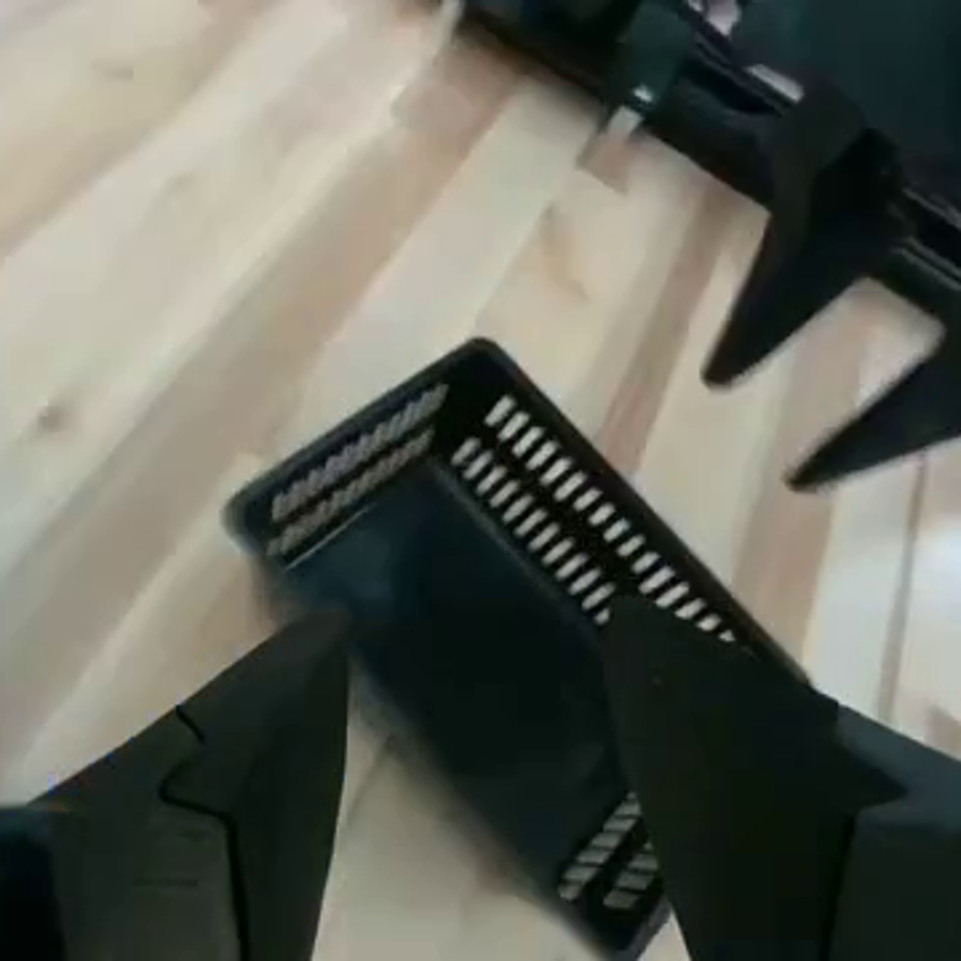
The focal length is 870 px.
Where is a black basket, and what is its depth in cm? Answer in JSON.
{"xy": [447, 519], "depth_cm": 31.1}
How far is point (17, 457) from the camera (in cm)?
27.5
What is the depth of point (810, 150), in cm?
23.1
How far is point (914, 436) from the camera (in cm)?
22.0
